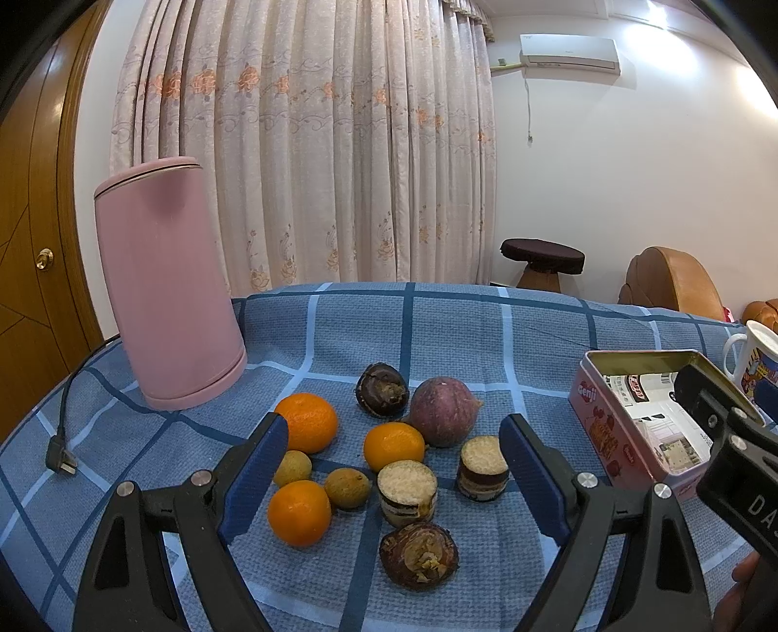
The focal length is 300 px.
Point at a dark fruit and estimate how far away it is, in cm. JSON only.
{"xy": [382, 394], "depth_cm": 22.9}
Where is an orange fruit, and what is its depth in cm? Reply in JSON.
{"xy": [311, 420], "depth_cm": 19.0}
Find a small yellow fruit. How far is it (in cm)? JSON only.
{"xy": [346, 488], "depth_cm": 15.5}
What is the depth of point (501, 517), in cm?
14.7
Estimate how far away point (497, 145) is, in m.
2.030
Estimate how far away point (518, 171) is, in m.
2.053
